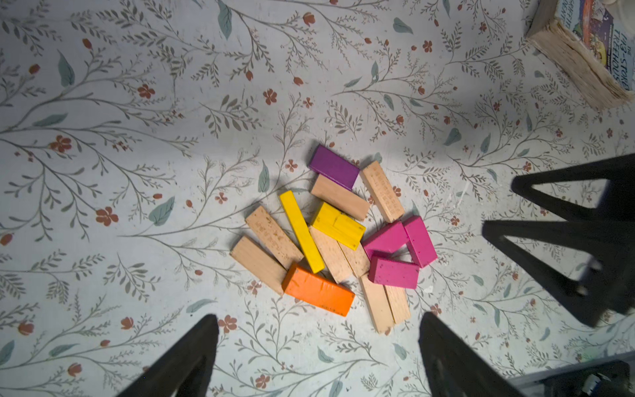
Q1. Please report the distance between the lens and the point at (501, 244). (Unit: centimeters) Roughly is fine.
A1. 17 centimetres.

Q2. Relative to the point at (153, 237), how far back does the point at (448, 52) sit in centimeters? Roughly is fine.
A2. 9 centimetres.

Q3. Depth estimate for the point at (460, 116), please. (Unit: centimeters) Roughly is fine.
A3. 33 centimetres.

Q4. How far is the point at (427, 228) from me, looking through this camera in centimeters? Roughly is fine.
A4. 31 centimetres.

